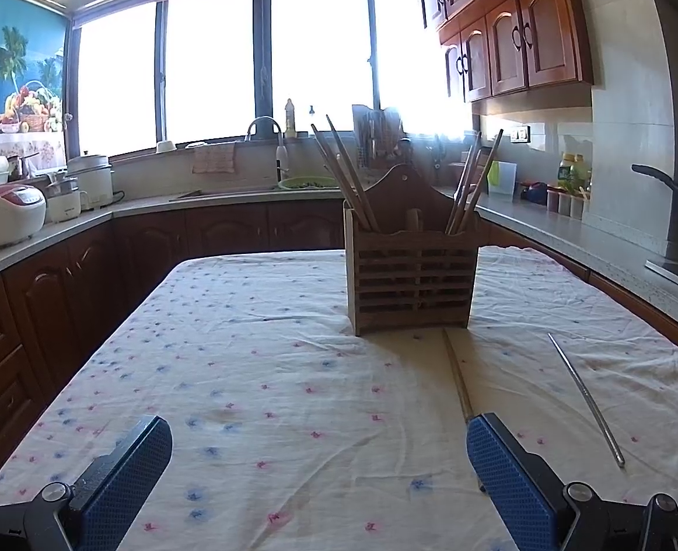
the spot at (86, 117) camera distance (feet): 5.9
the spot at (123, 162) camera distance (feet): 5.9
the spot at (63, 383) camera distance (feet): 3.1
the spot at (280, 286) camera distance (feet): 1.8
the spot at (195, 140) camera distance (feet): 6.5
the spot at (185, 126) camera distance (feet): 6.4
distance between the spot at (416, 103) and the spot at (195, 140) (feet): 4.5
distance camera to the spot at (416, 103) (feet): 6.6
